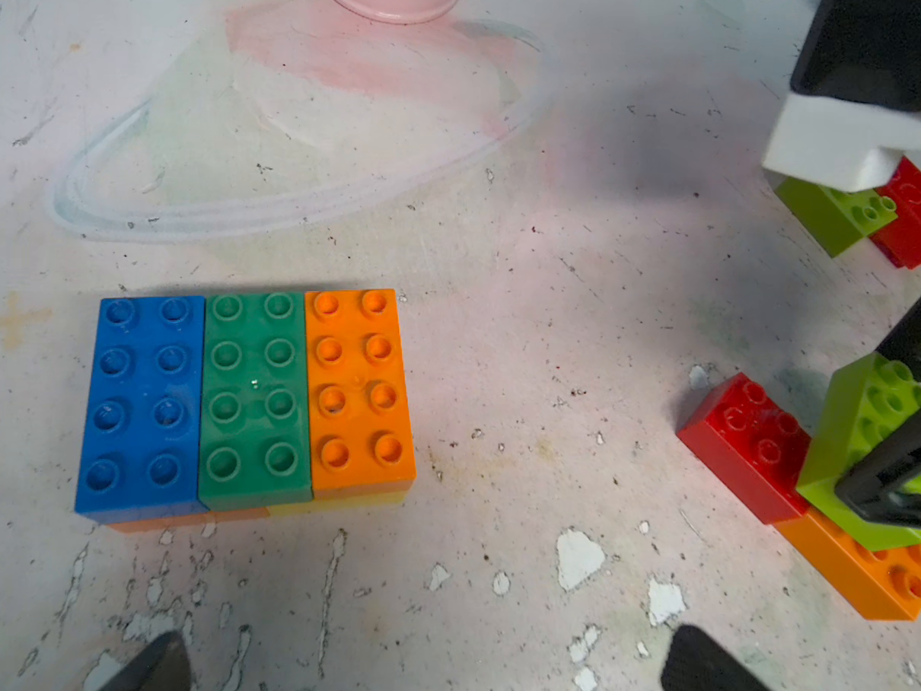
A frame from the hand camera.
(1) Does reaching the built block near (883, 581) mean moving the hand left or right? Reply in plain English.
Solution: It's right for the built block near (883, 581).
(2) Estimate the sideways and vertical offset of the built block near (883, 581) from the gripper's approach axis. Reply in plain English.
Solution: Go 168 millimeters right and 69 millimeters down.
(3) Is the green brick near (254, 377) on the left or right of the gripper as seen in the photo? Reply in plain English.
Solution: The green brick near (254, 377)? left.
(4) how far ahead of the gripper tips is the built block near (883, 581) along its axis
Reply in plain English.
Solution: Roughly 69 millimeters.
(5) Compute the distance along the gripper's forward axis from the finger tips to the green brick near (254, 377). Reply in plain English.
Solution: The green brick near (254, 377): 79 millimeters.
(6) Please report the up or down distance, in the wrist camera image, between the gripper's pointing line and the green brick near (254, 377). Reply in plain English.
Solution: 5 millimeters up relative to the gripper axis.
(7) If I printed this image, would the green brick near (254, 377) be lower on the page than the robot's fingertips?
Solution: No.
